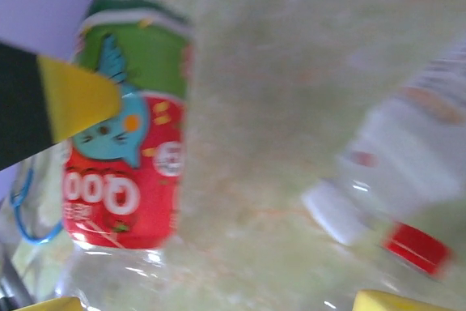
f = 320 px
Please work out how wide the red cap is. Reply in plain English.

Around 17 mm across.

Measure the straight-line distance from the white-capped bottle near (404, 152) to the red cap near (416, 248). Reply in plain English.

Straight line: 50 mm.

